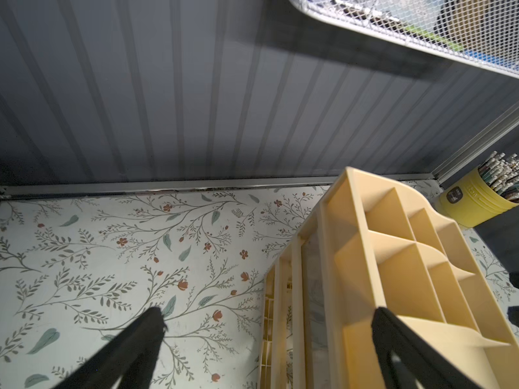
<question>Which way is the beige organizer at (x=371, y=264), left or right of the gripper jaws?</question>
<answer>Right.</answer>
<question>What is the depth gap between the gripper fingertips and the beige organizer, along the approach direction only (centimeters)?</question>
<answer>Approx. 4.4 centimeters.</answer>
